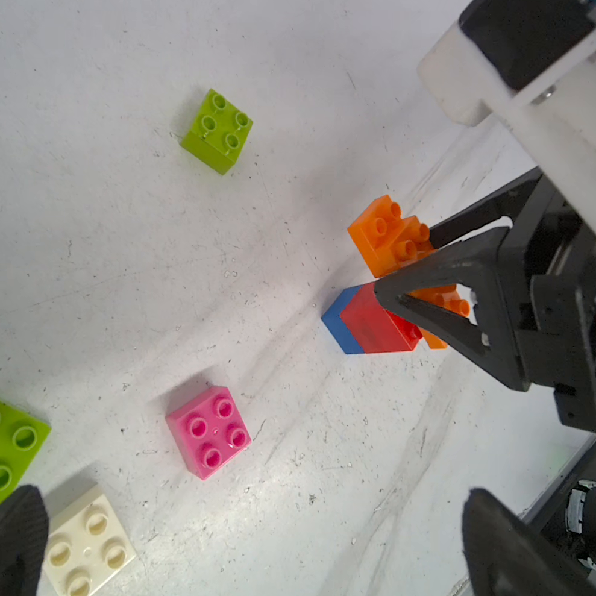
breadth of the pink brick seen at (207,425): 3 cm
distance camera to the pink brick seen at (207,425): 20 cm
